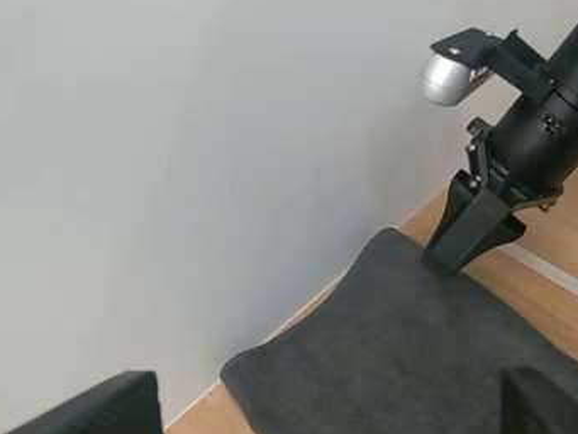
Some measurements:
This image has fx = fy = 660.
- Give me the range from the camera to the spot at (517, 228). Don't use digits.
- forty-one centimetres
- Give me the range from the camera to the spot at (533, 334). Don't use digits.
- forty-two centimetres
- Give me the range from the camera to the spot at (353, 22). Don't use digits.
- forty-four centimetres
- Give me the range from the camera to the spot at (560, 27). Don't use digits.
- fifty-seven centimetres
- Give me the range from the camera to the spot at (497, 48). Don't use digits.
- thirty-seven centimetres
